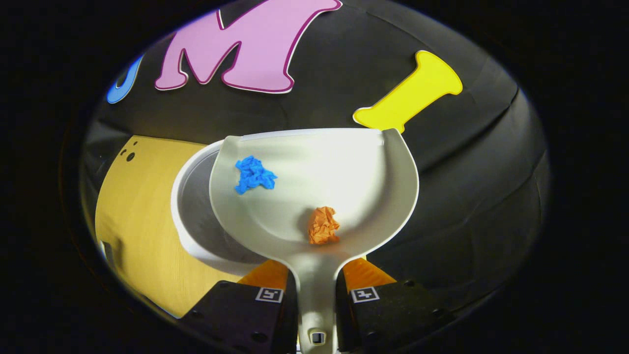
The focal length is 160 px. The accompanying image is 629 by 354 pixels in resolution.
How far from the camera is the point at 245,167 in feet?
0.534

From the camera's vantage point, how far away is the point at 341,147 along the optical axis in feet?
0.548

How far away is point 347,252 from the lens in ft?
0.377

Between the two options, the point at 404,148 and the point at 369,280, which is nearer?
the point at 369,280

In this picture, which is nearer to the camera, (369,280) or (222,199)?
(369,280)

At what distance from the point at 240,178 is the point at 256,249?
94 mm

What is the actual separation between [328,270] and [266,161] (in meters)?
0.138

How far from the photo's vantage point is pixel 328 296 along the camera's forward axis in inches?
3.05

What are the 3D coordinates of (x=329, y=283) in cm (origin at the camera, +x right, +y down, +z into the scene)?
(1.0, 8.1, 8.6)

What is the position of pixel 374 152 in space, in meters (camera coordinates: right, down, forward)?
(0.066, -0.037, 0.166)

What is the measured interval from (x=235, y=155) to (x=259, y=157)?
0.031 meters

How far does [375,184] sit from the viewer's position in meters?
0.159

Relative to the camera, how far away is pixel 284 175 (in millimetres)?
166

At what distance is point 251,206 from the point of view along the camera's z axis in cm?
15.7

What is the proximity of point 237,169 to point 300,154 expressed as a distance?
7.6cm

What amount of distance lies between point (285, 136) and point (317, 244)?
0.429 ft

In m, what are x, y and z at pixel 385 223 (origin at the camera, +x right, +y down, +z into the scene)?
(0.064, 0.044, 0.128)

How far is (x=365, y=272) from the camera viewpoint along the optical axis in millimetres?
91

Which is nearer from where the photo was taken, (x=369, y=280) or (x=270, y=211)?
(x=369, y=280)

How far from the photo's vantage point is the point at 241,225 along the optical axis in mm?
130

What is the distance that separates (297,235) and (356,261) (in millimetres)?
64
